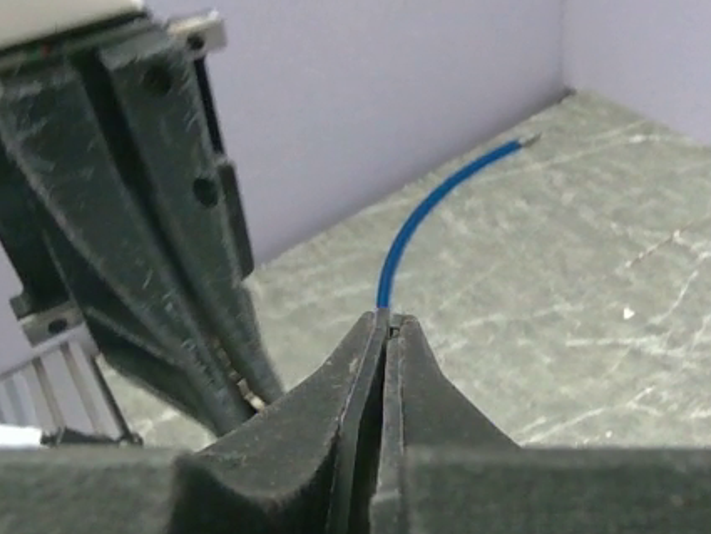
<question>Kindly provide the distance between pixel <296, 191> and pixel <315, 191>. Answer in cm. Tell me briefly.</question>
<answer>About 2.5 centimetres, straight-line.</answer>
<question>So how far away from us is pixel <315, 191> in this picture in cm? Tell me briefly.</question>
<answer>About 86.6 centimetres.</answer>
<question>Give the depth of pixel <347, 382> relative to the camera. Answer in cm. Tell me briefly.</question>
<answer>Maybe 10.3 centimetres.</answer>
